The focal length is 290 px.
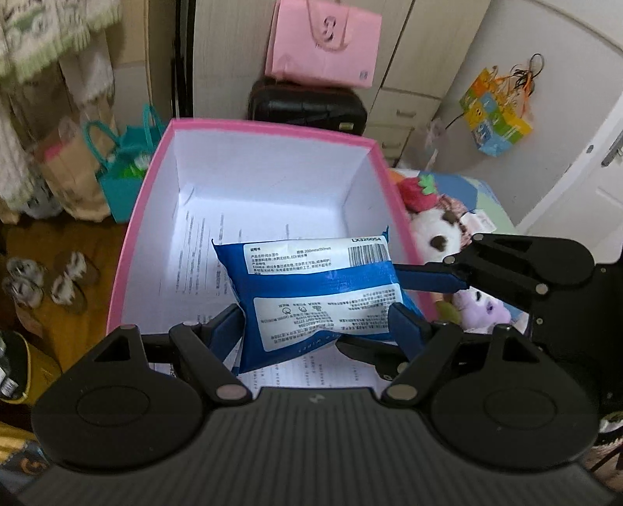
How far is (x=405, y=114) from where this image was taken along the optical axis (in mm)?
1139

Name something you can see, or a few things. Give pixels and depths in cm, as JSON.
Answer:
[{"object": "panda", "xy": [432, 234], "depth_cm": 28.8}, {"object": "strawberry", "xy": [419, 191], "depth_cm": 36.3}, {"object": "black suitcase", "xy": [308, 105], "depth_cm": 76.5}, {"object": "open pink box", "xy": [136, 218], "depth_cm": 17.0}, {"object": "pink bag", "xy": [325, 43], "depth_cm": 68.6}]

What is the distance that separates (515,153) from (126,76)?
138.8 cm

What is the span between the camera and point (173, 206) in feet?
0.894

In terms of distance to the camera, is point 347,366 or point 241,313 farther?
point 347,366

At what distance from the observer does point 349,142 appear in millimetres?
272

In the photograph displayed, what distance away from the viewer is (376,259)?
16.7 cm

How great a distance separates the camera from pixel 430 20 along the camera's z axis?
2.484 ft

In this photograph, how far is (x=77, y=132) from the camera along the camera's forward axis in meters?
0.599

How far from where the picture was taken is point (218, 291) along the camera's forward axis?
25.9 cm

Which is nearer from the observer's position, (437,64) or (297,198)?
(297,198)

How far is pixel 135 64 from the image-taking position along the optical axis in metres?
0.725

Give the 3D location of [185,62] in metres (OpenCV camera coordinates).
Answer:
(-0.397, -0.550, 0.709)

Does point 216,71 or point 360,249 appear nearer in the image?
point 360,249

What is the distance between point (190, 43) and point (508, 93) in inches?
39.67

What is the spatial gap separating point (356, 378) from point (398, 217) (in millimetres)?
147

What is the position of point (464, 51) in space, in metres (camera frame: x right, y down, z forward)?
(0.611, -0.774, 0.881)

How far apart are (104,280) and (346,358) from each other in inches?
37.64
